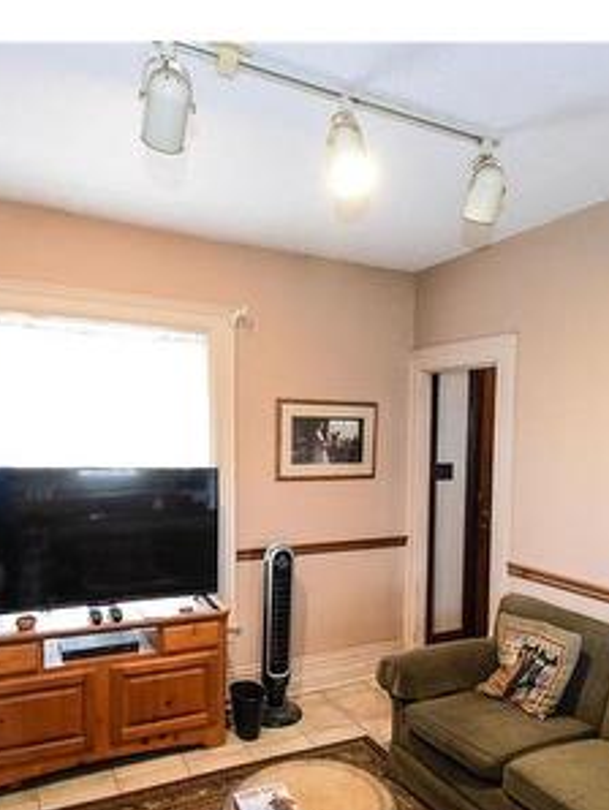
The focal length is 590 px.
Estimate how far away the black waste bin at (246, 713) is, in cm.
316.0
